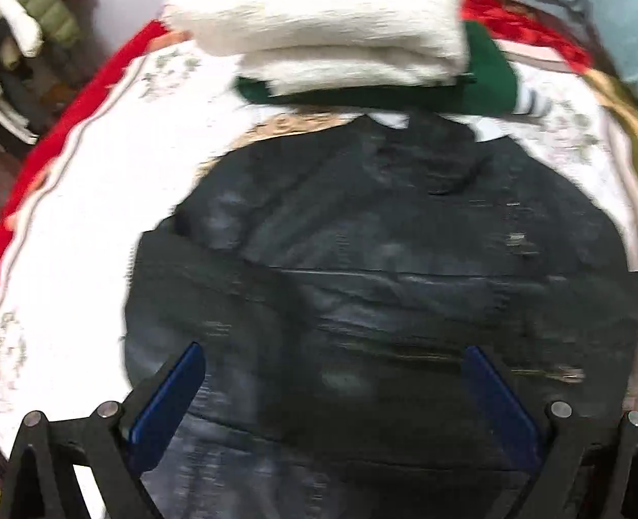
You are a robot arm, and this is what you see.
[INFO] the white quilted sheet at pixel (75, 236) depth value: 345 mm
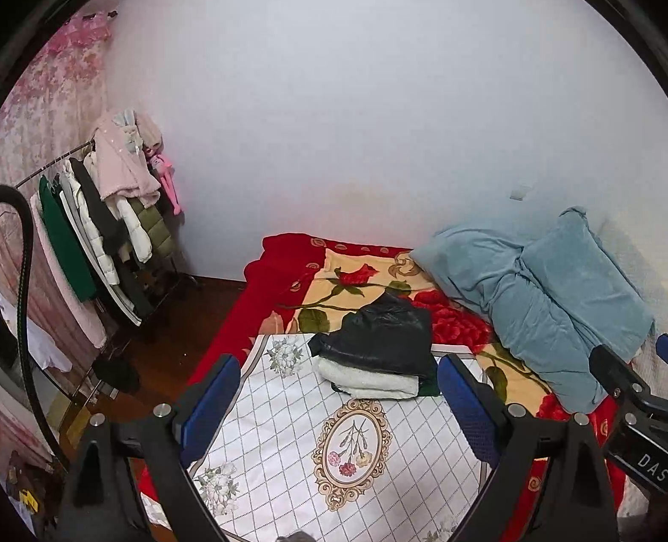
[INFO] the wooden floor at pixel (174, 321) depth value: 1694 mm
